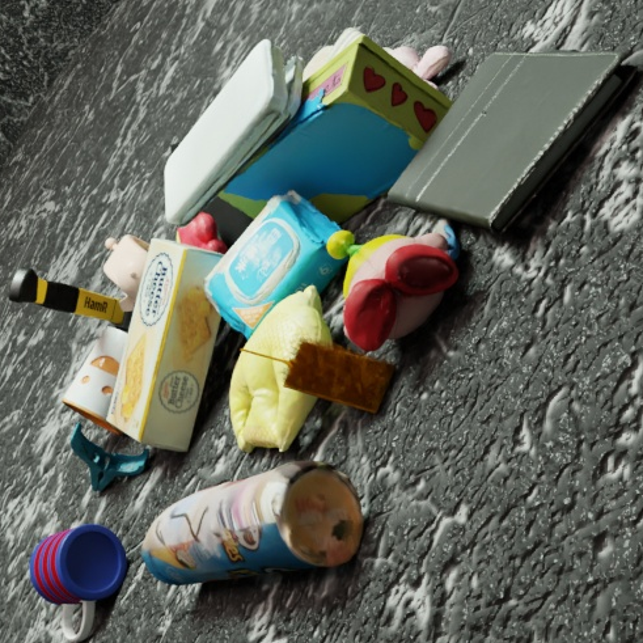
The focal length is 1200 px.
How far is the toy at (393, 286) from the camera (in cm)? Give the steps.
Endpoints: (376, 237), (376, 349)
Real size ≈ 9.0 cm
Size in pixels = 349 - 237 = 112 px
Distance = focal length × real size / size in pixels = 1200 × 9.0 / 112 = 96.4 cm
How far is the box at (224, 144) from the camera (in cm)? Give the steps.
Endpoints: (296, 58), (167, 221)
Real size ≈ 20.6 cm
Size in pixels = √((296 - 167)² + (221 - 58)²) = 208 px
Distance = focal length × real size / size in pixels = 1200 × 20.6 / 208 = 118.8 cm
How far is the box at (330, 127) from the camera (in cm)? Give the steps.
Endpoints: (374, 41), (230, 232)
Real size ≈ 23.1 cm
Size in pixels = √((374 - 230)² + (232 - 41)²) = 239 px
Distance = focal length × real size / size in pixels = 1200 × 23.1 / 239 = 116.0 cm
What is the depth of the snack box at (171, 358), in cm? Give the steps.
Endpoints: (192, 247), (146, 446)
Real size ≈ 21.4 cm
Size in pixels = √((192 - 146)² + (446 - 247)²) = 204 px
Distance = focal length × real size / size in pixels = 1200 × 21.4 / 204 = 125.9 cm
